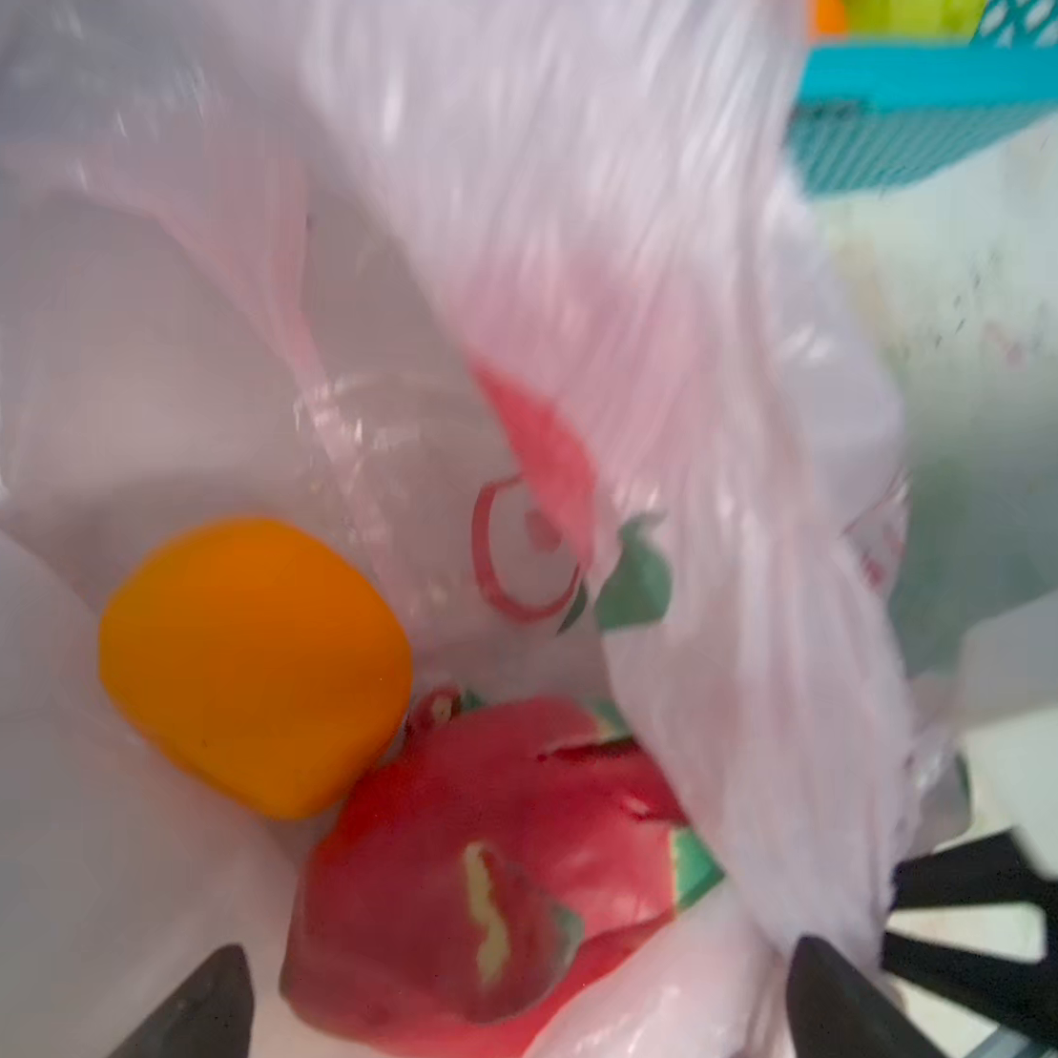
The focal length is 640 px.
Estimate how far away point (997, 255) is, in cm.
33.7
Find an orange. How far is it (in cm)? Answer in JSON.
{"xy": [256, 653], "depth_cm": 14.1}
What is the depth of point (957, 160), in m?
0.30
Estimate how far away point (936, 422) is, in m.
0.31
